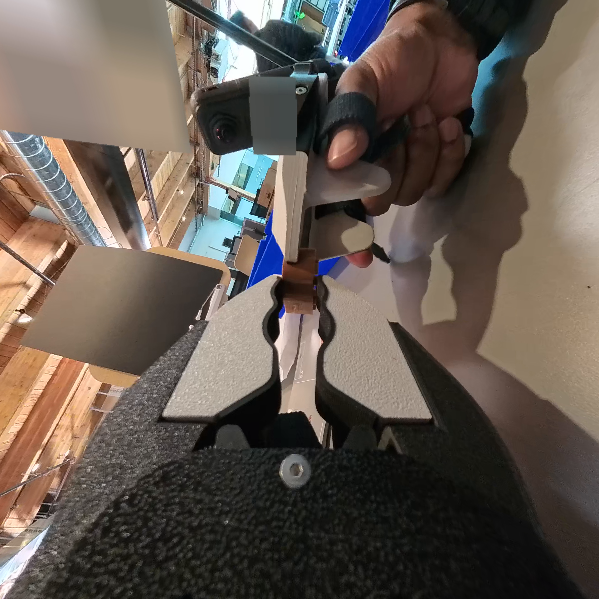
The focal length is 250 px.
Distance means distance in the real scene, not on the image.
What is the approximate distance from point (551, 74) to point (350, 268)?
0.687ft

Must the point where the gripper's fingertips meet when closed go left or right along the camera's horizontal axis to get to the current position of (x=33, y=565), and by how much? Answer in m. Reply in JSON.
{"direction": "left", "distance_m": 0.042}

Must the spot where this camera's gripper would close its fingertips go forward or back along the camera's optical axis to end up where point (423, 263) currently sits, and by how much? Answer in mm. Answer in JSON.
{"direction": "forward", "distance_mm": 47}

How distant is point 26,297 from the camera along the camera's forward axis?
321.3 centimetres

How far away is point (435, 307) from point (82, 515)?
178 millimetres

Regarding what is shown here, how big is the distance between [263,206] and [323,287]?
10.184 feet

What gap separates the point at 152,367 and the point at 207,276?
0.59 m

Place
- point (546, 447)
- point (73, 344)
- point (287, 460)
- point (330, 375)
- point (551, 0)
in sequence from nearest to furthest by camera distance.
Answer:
point (287, 460) < point (330, 375) < point (546, 447) < point (551, 0) < point (73, 344)

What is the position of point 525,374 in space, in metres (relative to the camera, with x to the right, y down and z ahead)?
(0.096, 0.032, 0.106)

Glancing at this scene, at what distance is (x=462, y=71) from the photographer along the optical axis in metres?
0.16

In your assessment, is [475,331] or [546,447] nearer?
[546,447]

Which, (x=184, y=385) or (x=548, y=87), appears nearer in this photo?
(x=184, y=385)

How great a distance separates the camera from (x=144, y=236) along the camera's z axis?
4020mm

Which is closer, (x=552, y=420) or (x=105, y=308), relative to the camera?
(x=552, y=420)

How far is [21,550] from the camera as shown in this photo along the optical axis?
3.57 meters

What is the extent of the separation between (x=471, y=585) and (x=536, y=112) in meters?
0.21

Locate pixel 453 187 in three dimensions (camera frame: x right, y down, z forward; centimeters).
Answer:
(11.3, -8.2, 18.5)

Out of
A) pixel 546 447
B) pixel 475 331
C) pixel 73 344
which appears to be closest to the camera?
pixel 546 447

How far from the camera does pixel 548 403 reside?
9.7 centimetres

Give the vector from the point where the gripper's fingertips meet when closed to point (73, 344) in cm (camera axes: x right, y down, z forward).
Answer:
(-51.5, 11.4, 43.2)

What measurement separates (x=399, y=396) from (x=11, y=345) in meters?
5.06

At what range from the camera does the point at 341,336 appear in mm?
87

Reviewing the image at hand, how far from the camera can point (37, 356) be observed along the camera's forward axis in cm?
354.8

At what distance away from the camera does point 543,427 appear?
0.10 metres

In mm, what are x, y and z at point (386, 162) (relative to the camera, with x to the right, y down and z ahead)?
(57, -90, 165)

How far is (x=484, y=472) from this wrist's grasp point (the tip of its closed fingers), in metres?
0.11

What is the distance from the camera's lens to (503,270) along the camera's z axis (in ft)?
0.43
